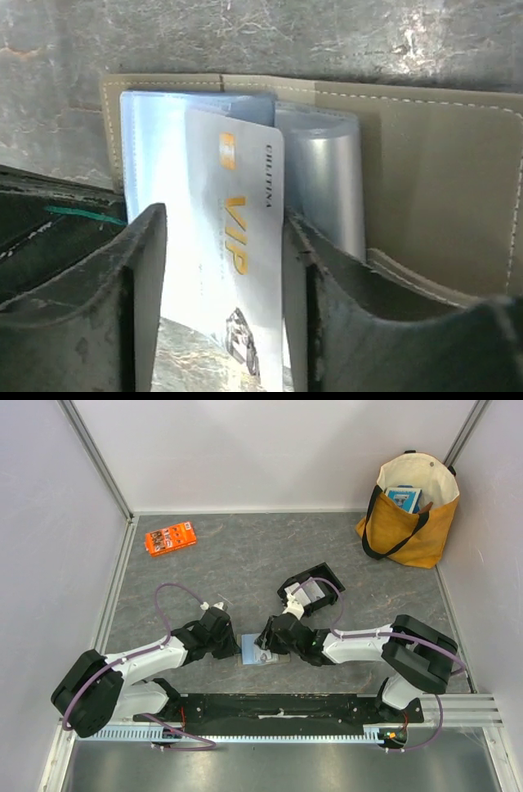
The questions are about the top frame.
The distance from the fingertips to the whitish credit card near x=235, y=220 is 5 mm.
